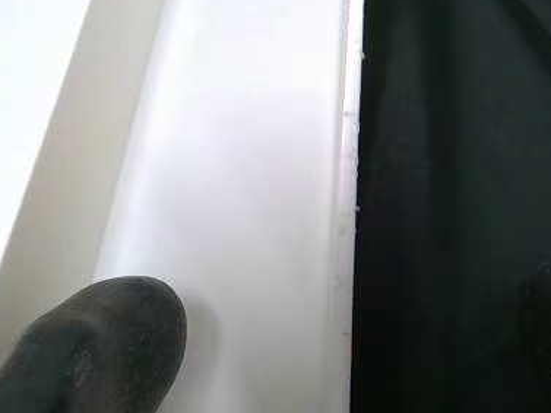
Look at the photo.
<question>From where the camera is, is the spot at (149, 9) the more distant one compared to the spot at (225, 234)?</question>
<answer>Yes.</answer>
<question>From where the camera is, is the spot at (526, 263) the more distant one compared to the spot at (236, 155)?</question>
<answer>No.</answer>
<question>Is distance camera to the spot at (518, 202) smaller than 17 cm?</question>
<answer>Yes.</answer>
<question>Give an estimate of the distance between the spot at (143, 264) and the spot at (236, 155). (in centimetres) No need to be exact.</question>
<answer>About 3 cm.</answer>
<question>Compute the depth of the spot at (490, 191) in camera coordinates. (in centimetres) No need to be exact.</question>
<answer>About 13 cm.</answer>
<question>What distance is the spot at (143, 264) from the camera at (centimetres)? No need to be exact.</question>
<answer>About 13 cm.</answer>
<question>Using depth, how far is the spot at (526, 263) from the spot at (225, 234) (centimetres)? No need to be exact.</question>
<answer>About 6 cm.</answer>
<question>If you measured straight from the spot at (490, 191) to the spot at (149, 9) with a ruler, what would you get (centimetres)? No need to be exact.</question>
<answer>About 10 cm.</answer>
